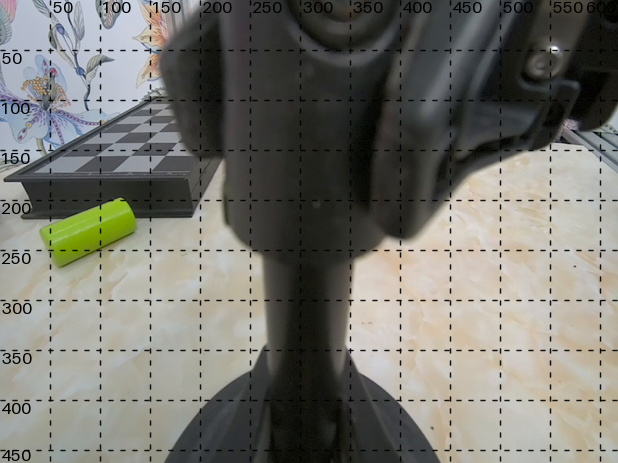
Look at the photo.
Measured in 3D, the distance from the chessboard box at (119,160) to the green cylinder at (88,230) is 3.7 inches.
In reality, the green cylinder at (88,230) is 1.2 inches wide.
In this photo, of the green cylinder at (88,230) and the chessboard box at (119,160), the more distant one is the chessboard box.
